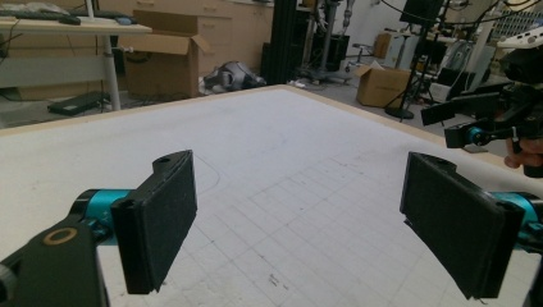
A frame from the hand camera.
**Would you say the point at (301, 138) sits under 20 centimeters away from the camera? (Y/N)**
N

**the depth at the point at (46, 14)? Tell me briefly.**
126.6 centimeters.

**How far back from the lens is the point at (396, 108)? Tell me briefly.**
268.4 centimeters from the camera.

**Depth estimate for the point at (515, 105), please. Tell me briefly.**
Close to 27.9 centimeters.

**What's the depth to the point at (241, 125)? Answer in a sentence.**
It's about 42.1 centimeters away.

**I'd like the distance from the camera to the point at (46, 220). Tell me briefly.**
21.5 centimeters or so.

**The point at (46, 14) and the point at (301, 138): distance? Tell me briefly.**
Estimated: 150.9 centimeters.

